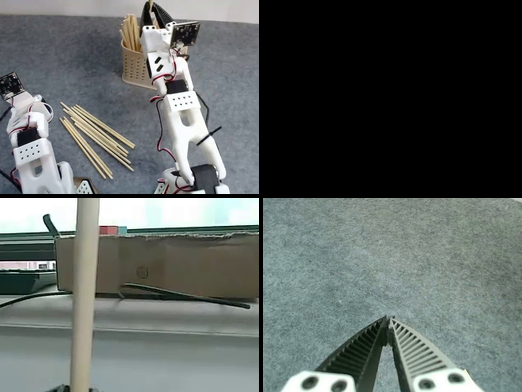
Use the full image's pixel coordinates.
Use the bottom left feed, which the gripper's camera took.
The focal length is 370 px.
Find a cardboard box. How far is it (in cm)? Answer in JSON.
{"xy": [166, 267], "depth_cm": 31.9}
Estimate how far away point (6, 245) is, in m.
0.789
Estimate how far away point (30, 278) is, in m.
0.371
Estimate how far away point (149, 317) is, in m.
0.331
